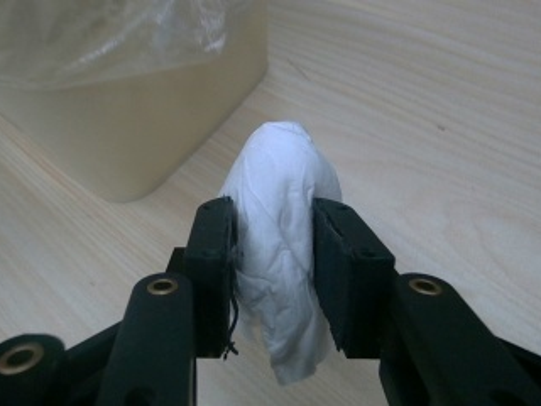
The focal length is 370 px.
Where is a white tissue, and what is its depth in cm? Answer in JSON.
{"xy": [283, 173], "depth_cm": 10.2}
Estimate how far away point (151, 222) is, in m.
0.193
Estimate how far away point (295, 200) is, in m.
0.101
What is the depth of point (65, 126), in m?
0.144
